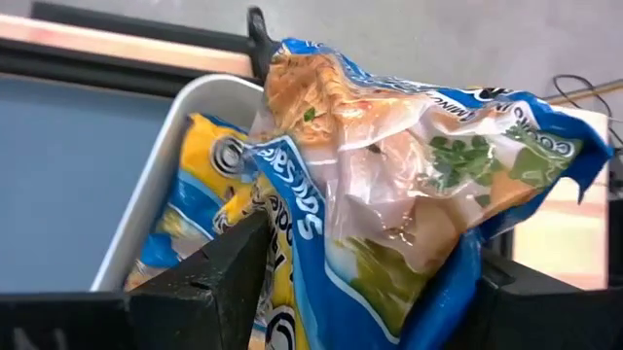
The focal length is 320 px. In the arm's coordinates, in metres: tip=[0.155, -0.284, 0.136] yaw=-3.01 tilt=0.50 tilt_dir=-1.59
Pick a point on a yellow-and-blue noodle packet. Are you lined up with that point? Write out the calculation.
Yellow-and-blue noodle packet: pixel (409, 185)
Going straight down, the gripper lands at: (339, 227)
Error right in the picture ~ 0.009 m
Error up in the picture ~ 0.011 m
Picture right, in the arm's axes = (cos(yaw), sin(yaw)) = (cos(-3.01), sin(-3.01)) = (-0.991, -0.131)
Picture up, in the arm's axes = (-sin(yaw), cos(yaw)) = (0.131, -0.991)
Move = error right * picture right + error up * picture up = 0.009 * (-0.991, -0.131) + 0.011 * (0.131, -0.991) = (-0.007, -0.012) m
Target = tip + move = (0.155, -0.284) + (-0.007, -0.012) = (0.148, -0.296) m
Length of the move = sqrt((-0.007)**2 + (-0.012)**2) = 0.014 m
Lined up (within 0.02 m)? 0.014 < 0.02, so yes
